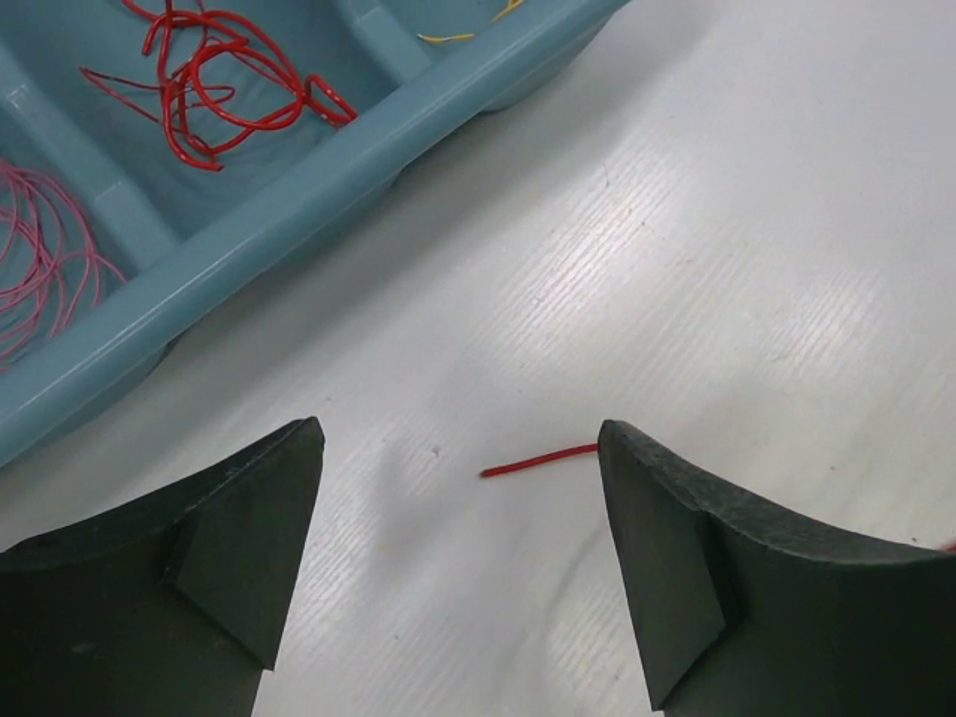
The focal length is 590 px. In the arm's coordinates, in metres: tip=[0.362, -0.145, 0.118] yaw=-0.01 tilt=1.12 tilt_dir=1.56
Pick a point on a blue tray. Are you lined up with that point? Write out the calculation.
Blue tray: pixel (78, 369)
Where the gripper would land, going straight down: (470, 459)
Gap right in the picture ≈ -0.108 m
Gap up in the picture ≈ 0.019 m
Picture right, in the arm's axes = (cos(yaw), sin(yaw)) = (cos(-0.01), sin(-0.01)) = (1.000, -0.010)
Picture up, in the arm's axes = (-sin(yaw), cos(yaw)) = (0.010, 1.000)
Move = gap right × picture right + gap up × picture up = -0.108 × (1.000, -0.010) + 0.019 × (0.010, 1.000) = (-0.108, 0.020) m
Target = tip + move = (0.362, -0.145) + (-0.108, 0.020) = (0.254, -0.125) m
Length of the move = √((-0.108)² + 0.020²) = 0.110 m
Lined up (within 0.02 m)? 0.110 ≥ 0.02, so no
